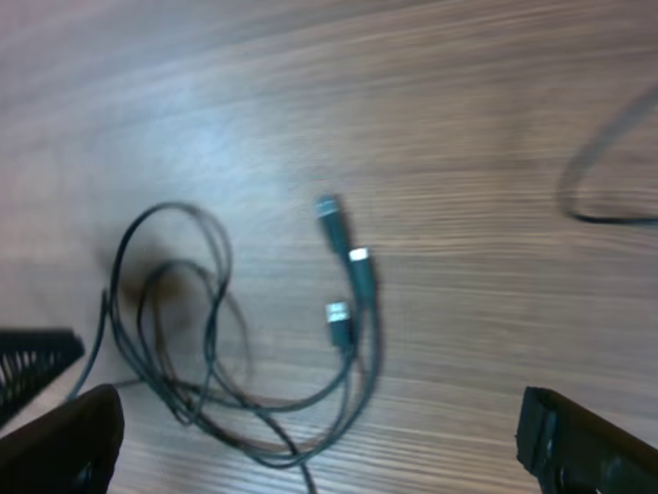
Prompt: Pick the farther one: the point at (331, 58) or the point at (166, 327).
A: the point at (331, 58)
B: the point at (166, 327)
Response: B

Prompt: How far from the camera would you say the point at (427, 334) is?
A: 16 inches
B: 23 inches
C: 11 inches
Response: C

Prompt: Okay, the point at (491, 66) versus the point at (272, 177): which one's closer to the camera?
A: the point at (272, 177)
B: the point at (491, 66)
Response: B

